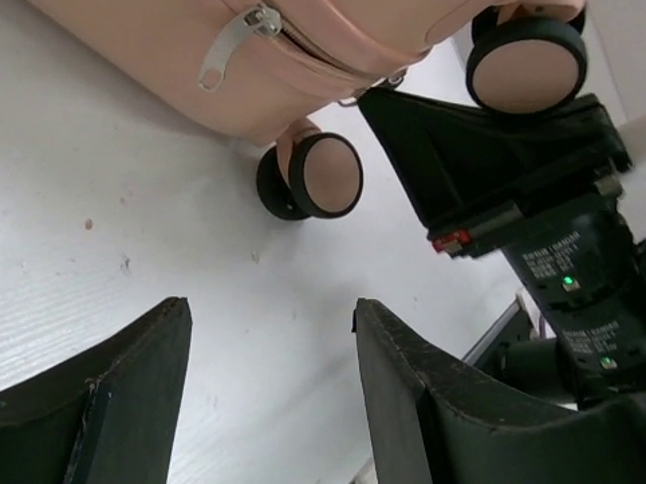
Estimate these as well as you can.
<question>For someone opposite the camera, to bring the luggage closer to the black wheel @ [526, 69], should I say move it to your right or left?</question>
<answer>left</answer>
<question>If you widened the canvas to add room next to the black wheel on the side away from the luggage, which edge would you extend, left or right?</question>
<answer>right</answer>
